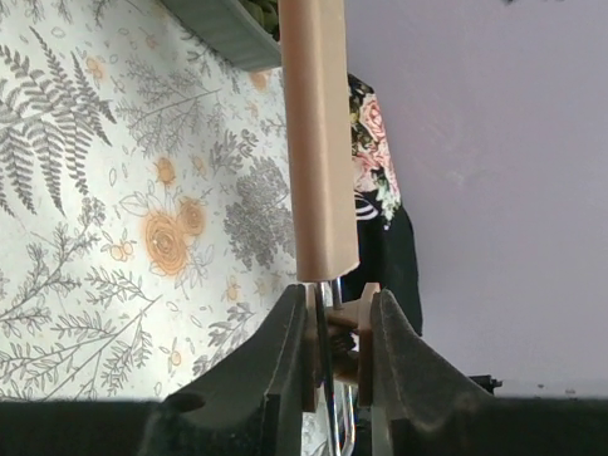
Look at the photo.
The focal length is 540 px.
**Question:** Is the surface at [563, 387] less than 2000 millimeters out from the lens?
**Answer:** Yes.

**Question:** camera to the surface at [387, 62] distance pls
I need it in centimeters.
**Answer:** 72.2 centimeters.

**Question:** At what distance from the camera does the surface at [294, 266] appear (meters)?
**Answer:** 0.544 meters.

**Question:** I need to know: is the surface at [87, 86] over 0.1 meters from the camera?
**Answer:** Yes.

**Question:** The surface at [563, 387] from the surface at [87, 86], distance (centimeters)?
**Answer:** 75.9 centimeters.

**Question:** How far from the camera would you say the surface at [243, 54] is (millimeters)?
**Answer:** 508 millimeters.

